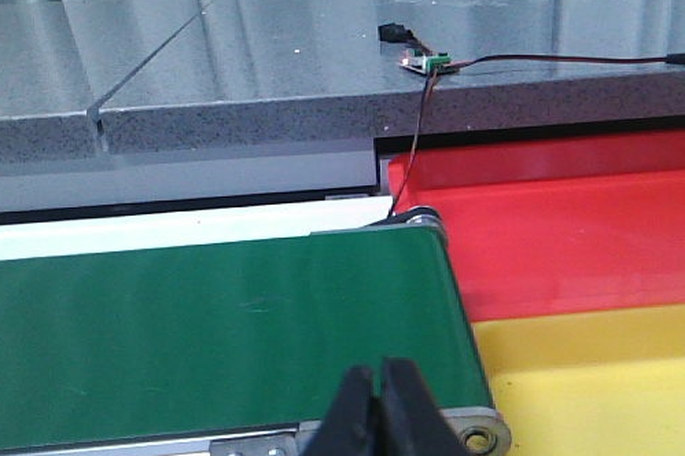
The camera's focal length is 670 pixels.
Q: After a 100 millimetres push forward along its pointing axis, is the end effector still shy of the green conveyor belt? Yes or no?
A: yes
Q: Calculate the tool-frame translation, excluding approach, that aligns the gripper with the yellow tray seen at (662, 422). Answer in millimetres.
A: right: 139 millimetres, then down: 136 millimetres
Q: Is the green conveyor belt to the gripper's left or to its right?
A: left
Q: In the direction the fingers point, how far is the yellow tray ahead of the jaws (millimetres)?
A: approx. 186 millimetres
